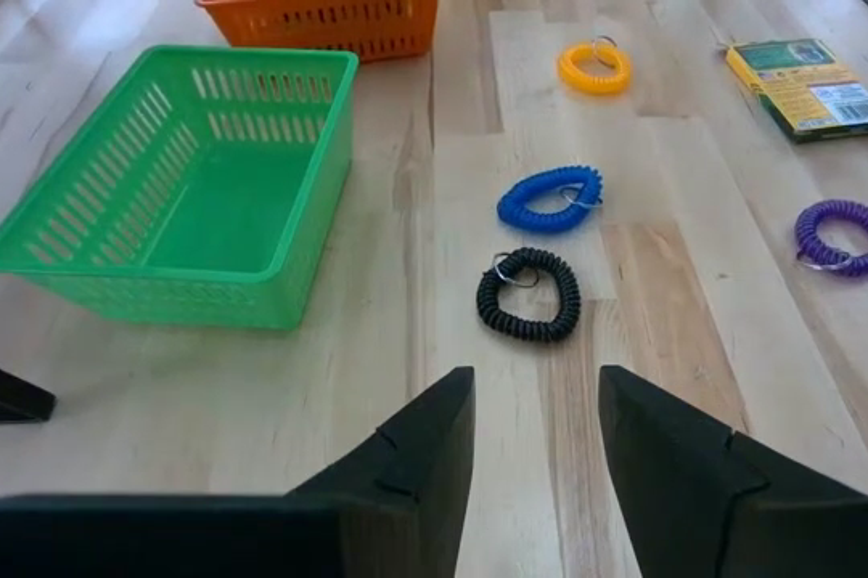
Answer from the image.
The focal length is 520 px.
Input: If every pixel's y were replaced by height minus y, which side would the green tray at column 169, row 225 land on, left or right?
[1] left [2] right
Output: 1
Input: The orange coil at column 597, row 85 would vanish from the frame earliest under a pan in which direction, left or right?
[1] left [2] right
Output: 1
